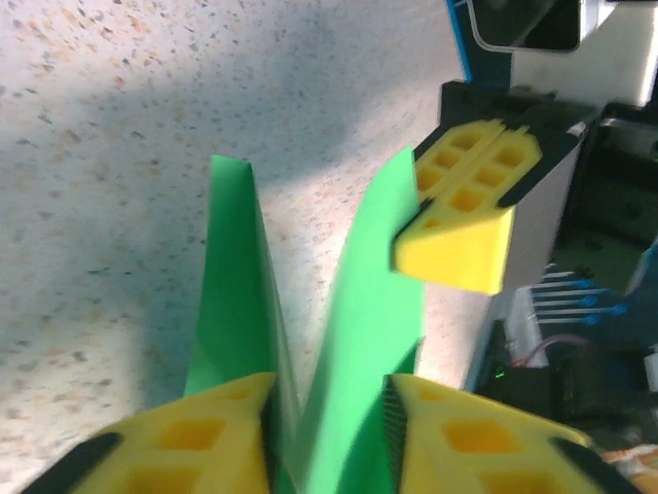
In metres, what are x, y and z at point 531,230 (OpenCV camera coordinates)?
(0.069, -0.006, 0.135)

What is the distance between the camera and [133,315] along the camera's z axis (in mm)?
135

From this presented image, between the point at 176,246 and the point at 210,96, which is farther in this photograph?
the point at 210,96

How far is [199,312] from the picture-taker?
0.480 feet

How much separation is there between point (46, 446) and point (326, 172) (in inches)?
7.09

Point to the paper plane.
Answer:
[360,309]

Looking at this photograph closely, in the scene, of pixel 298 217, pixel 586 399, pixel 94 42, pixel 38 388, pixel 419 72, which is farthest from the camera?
pixel 419 72

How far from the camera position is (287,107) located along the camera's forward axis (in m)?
0.216

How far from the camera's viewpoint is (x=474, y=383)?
412 mm

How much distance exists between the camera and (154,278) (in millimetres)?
142

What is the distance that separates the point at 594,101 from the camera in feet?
0.508

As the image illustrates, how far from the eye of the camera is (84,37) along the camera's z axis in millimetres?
132

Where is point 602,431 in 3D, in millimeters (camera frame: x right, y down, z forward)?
(232, 157, 336)

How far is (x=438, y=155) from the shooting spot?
6.03 inches

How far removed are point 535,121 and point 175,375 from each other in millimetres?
160

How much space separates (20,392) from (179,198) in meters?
0.079

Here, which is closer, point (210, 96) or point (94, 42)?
point (94, 42)

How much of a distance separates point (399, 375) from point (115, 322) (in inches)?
3.75
